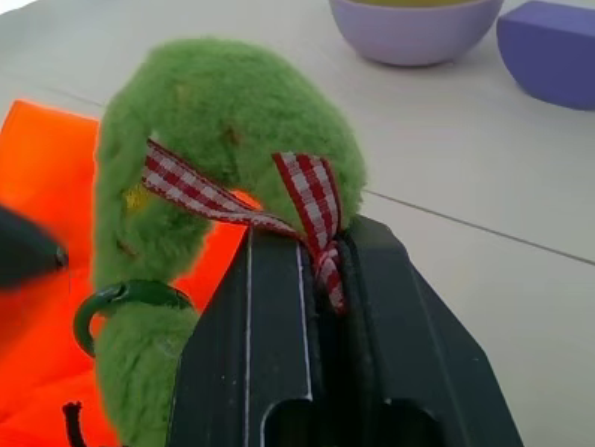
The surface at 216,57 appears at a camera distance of 4 in.
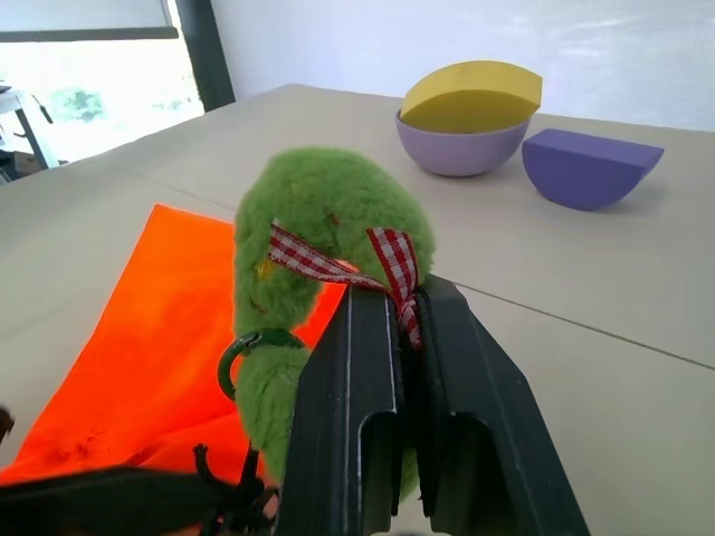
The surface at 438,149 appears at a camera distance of 17 in.
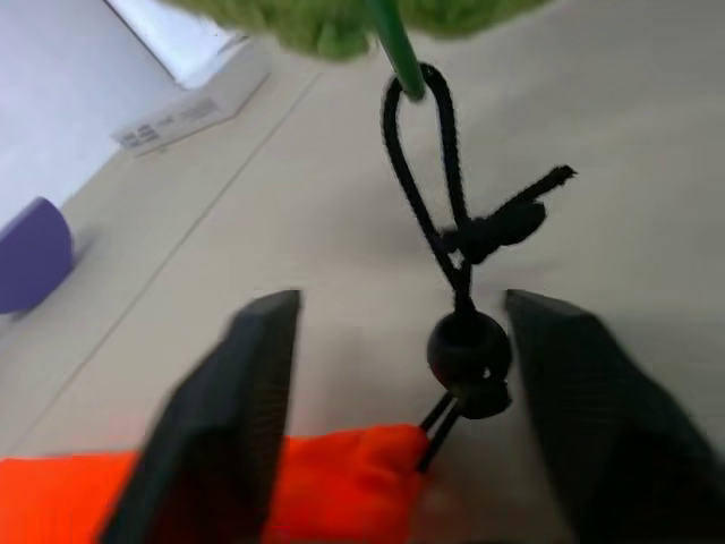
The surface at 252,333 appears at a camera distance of 3 in.
